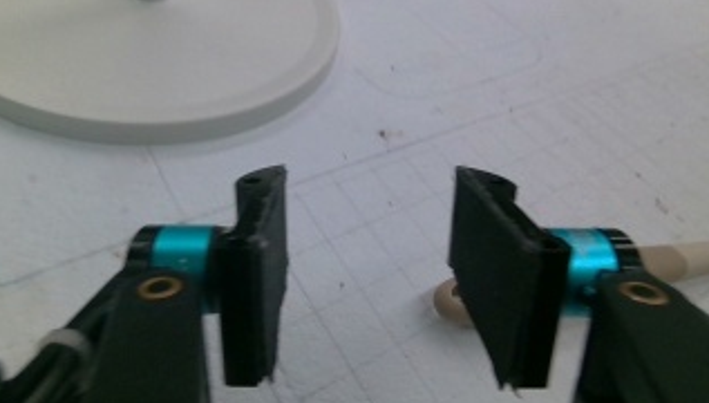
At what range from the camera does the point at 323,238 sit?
0.639 feet

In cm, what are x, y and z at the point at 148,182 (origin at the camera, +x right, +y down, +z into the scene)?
(-8.3, -0.8, 19.1)

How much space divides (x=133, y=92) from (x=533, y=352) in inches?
7.61

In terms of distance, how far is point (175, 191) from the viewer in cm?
19.2

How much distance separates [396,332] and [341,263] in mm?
33

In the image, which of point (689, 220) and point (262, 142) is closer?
point (262, 142)

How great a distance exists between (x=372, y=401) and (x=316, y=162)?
10.5 centimetres

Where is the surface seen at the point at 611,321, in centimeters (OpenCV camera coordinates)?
(3.4, 1.6, 6.8)

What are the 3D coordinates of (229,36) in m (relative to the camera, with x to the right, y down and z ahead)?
(-0.066, -0.086, 0.249)

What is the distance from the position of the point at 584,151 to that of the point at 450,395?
16.8cm

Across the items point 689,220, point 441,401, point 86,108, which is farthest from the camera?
point 689,220

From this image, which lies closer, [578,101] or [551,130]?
[551,130]

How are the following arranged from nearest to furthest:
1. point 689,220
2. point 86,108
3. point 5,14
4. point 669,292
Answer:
point 669,292 → point 86,108 → point 5,14 → point 689,220

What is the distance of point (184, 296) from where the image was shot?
0.214 ft

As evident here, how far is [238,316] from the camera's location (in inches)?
3.04

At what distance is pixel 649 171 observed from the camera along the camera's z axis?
27.4 centimetres

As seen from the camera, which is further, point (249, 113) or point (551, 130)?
point (551, 130)

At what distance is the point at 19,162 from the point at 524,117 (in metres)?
0.250

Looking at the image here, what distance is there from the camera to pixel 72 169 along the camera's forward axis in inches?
7.35

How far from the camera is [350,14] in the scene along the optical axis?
0.309 m

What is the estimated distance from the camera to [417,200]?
0.722ft

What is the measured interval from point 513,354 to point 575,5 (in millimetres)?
396

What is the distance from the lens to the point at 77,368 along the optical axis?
0.060m
